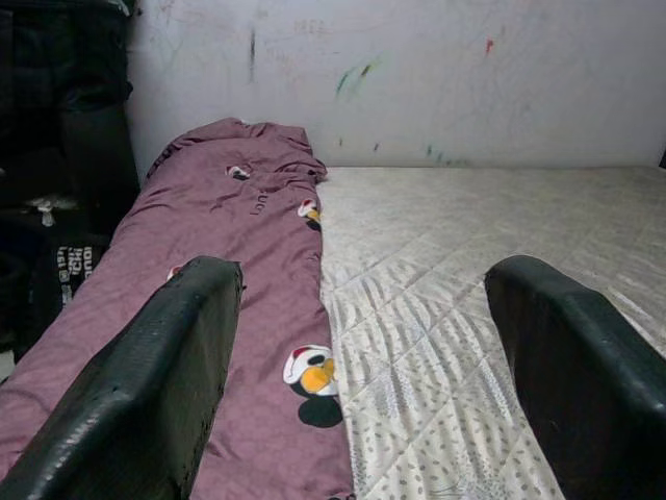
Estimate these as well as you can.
What distance is the spot at pixel (513, 323) from the camera at (centimeters)? Round it. Digits only.
9
Which of the spot at pixel (37, 38) or the spot at pixel (435, 186) is the shorter distance from the camera?
spot at pixel (37, 38)
Depth to the spot at pixel (390, 185), please. (Unit: centimeters) Round it. Digits only.
124
The spot at pixel (50, 394) — depth (centimeters)? Round it. Digits only.
52
How much further from the camera does the spot at pixel (466, 23) appear to be than the spot at pixel (289, 258) (centimeters)? Round it. Digits only.
45
Length of the straight line joining the spot at pixel (466, 23) and the spot at pixel (390, 185) (centimeters)? Round it. Digits only.
53
